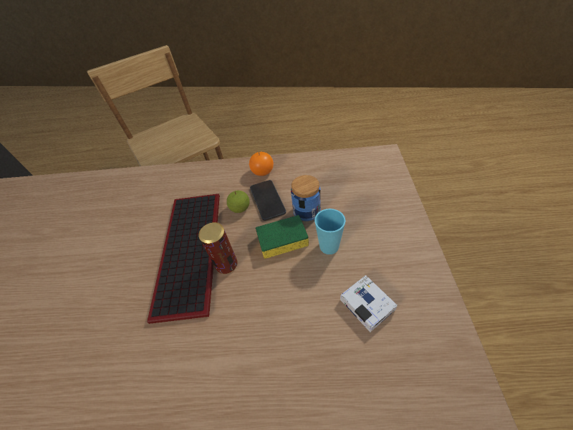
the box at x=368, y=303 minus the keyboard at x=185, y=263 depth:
-118 millimeters
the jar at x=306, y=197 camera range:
702 millimeters
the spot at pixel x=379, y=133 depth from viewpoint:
2296 millimeters
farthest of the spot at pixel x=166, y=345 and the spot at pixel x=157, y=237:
The spot at pixel x=157, y=237
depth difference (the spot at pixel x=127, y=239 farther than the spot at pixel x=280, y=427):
297 millimeters
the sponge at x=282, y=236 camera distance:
702 millimeters
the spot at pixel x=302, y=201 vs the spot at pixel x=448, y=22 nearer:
The spot at pixel x=302, y=201
